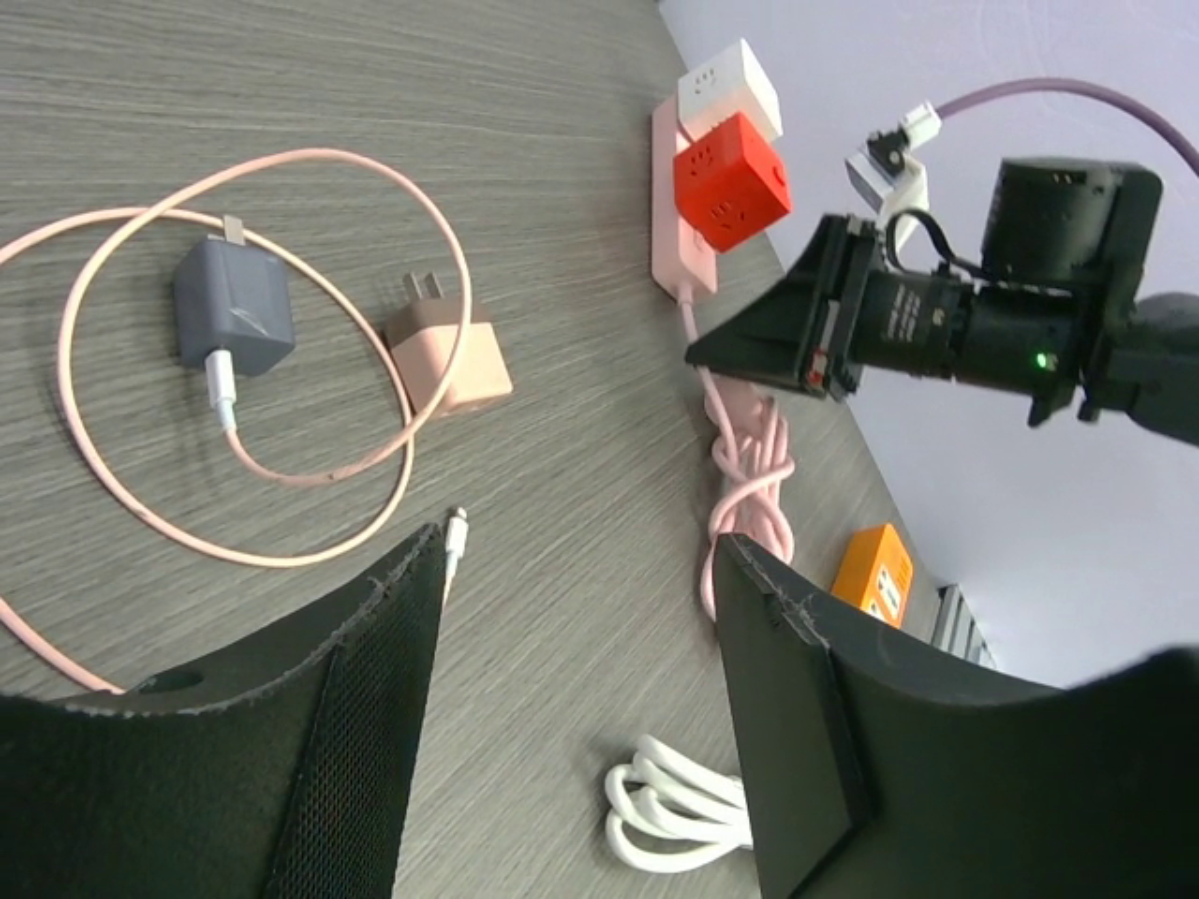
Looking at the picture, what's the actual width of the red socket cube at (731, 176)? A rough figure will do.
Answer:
~8 centimetres.
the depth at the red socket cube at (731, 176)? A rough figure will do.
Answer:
~49 centimetres.
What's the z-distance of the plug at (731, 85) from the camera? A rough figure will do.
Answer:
~54 centimetres.
